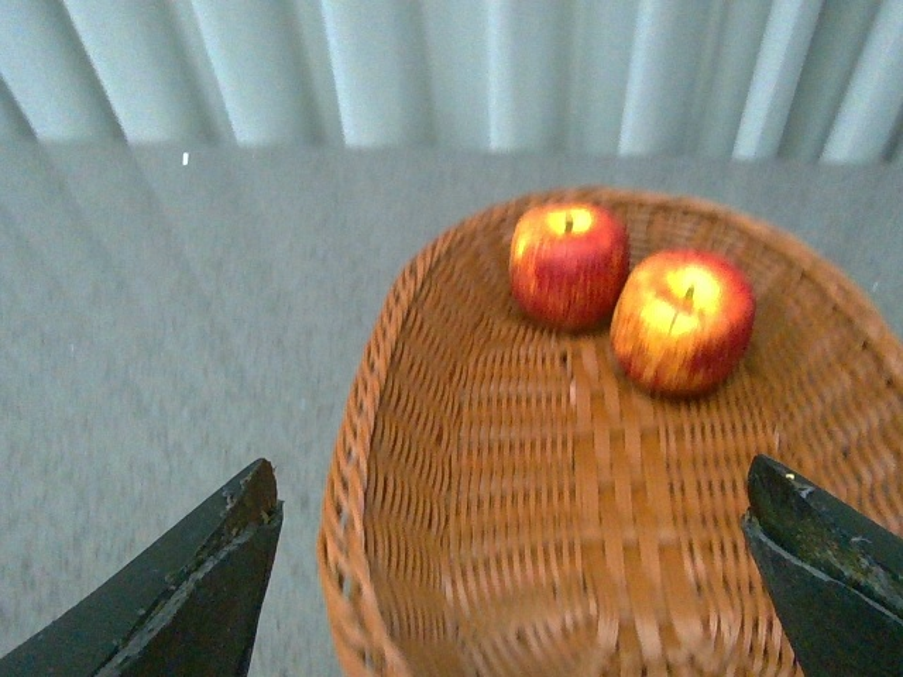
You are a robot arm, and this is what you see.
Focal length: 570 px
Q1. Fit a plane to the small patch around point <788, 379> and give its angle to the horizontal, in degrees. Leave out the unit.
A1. 62

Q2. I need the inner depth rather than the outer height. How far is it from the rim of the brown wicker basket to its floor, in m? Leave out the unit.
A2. 0.05

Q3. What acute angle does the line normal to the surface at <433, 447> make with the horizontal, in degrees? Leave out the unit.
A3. 34

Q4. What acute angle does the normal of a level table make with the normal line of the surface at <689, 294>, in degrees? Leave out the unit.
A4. 8

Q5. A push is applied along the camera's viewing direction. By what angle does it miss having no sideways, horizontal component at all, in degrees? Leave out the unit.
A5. 49

